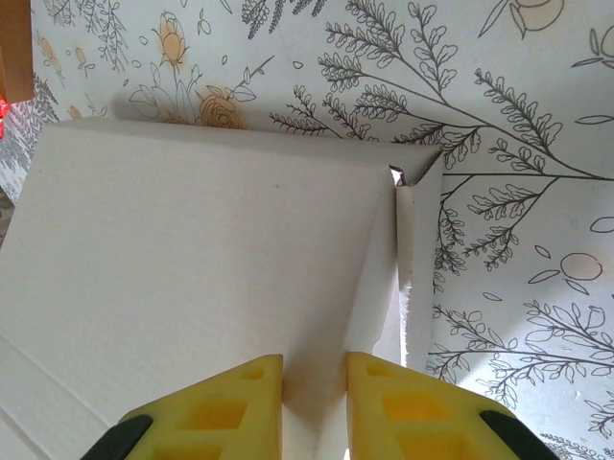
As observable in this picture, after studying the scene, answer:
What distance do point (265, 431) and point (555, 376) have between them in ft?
0.350

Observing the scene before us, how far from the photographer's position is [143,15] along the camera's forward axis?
0.522ft

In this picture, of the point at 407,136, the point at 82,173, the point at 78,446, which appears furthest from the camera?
the point at 82,173

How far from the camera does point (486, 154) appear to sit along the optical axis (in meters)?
0.100

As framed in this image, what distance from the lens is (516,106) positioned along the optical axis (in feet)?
0.296

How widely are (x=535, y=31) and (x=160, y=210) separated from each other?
0.382 ft

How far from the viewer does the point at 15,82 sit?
0.262 m

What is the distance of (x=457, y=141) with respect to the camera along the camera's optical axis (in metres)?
0.103

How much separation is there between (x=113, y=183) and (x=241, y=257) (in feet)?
0.242

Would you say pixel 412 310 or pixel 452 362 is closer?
pixel 412 310

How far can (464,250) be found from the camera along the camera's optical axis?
0.118 m

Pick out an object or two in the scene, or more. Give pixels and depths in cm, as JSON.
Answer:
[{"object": "white paper box", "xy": [192, 259], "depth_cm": 11.6}]

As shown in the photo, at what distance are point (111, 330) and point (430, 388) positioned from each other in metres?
0.113

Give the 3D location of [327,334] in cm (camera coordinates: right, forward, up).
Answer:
(0.4, 8.9, -2.5)

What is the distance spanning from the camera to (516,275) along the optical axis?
111 mm

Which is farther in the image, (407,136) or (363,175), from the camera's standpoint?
(407,136)

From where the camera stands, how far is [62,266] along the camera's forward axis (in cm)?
15.6

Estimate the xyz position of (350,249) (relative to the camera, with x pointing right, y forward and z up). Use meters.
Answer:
(0.010, 0.090, -0.005)
